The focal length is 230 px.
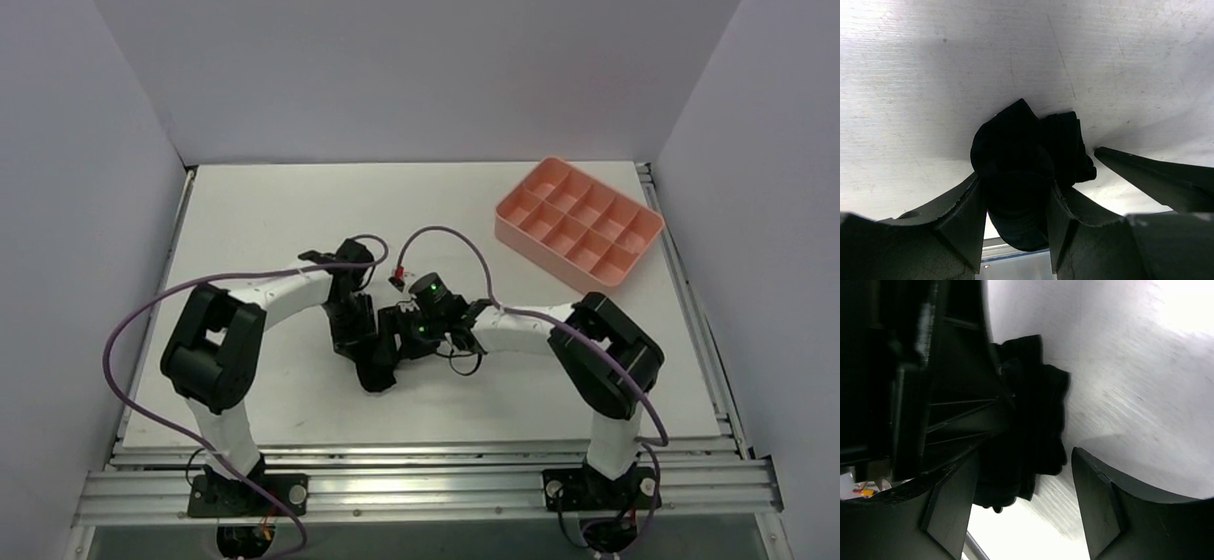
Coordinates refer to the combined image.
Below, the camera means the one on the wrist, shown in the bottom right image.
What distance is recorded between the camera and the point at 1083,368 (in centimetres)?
13.7

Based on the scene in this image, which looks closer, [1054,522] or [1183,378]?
[1183,378]

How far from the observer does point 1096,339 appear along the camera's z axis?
0.13 meters

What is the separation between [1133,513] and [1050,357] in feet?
0.35

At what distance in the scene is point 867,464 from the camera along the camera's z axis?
0.07 m

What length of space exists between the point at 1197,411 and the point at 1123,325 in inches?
2.19

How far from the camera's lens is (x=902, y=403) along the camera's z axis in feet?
0.23

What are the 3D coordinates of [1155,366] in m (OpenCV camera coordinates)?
(0.065, -0.026, 0.114)

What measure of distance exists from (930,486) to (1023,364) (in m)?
0.10

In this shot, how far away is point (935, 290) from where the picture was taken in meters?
0.06

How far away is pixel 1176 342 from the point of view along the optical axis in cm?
10.7

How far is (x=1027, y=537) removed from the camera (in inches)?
7.70

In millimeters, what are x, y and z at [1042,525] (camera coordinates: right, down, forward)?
(13, 85, 183)

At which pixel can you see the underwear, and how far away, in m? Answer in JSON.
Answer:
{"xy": [1042, 414], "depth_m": 0.151}

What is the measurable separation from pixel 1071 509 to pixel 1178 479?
0.07 meters

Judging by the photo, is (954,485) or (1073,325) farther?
(1073,325)

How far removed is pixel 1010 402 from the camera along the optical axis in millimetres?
134

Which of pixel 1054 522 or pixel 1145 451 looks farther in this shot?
pixel 1054 522
